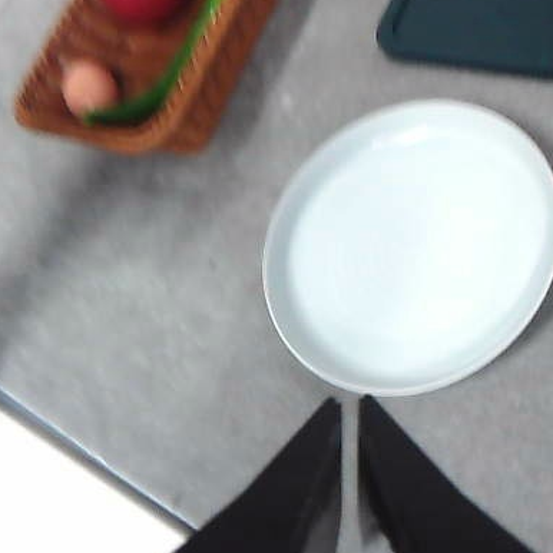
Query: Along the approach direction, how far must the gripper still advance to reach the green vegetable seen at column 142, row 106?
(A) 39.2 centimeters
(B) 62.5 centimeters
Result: A
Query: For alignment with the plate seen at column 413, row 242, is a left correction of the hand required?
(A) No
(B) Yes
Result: A
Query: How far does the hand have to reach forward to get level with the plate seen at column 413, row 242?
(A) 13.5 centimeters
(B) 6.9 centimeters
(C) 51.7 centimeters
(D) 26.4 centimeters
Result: D
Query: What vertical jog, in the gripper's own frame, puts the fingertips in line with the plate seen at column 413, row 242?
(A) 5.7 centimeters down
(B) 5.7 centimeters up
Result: A
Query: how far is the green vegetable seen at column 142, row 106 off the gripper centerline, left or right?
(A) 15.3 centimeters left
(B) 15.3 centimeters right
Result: A
